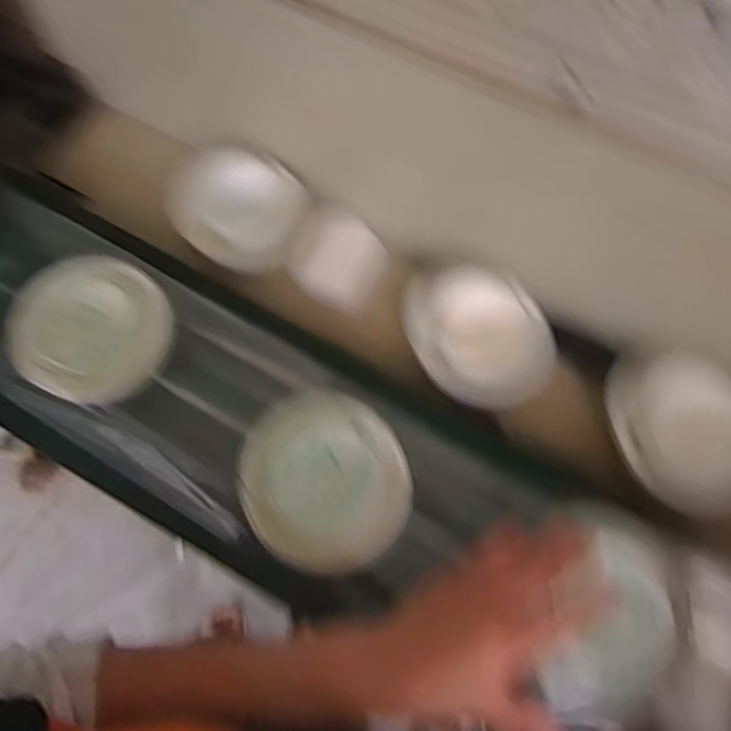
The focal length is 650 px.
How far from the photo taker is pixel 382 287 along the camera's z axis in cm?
60.7

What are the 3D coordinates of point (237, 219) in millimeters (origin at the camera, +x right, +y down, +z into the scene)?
(-115, -130, 565)

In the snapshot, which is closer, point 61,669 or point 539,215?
point 61,669

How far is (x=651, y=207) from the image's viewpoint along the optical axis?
0.57 metres

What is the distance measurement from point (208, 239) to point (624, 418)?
0.38 metres

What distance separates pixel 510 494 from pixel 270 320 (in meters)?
0.28

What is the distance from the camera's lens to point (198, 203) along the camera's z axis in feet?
1.85

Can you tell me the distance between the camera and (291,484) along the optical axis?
431 mm

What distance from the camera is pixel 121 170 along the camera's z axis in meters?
0.60

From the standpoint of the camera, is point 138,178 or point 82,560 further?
point 82,560

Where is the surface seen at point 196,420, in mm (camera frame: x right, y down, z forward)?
(-152, 48, 567)

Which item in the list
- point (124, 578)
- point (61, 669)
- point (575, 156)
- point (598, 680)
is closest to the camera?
point (61, 669)

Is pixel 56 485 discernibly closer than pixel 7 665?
No

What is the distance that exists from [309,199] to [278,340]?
0.13 m

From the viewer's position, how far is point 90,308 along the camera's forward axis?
472mm

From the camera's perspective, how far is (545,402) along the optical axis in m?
0.61

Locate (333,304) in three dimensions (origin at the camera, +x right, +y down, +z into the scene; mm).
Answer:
(-31, -58, 606)

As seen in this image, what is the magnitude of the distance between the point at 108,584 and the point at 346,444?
101.9cm

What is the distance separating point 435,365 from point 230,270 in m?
0.20

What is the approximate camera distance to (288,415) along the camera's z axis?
44.8 centimetres

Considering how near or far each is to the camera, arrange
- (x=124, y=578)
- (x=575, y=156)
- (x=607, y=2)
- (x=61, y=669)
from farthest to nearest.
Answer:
(x=124, y=578)
(x=575, y=156)
(x=607, y=2)
(x=61, y=669)

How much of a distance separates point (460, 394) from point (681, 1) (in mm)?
311

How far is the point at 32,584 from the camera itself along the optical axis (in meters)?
1.24
